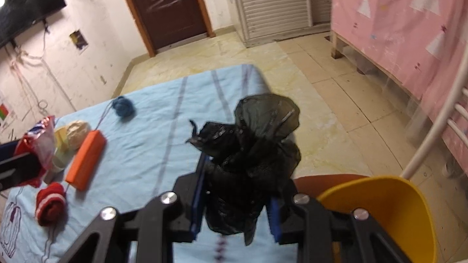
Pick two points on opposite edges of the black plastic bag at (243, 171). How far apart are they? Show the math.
Physical span ≈ 4.6 cm
Endpoints: (207, 180), (300, 158)
Apparent span = √((300 − 207)² + (180 − 158)²) = 96 px
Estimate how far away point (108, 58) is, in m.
1.86
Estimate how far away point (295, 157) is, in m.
0.09
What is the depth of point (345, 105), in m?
1.17
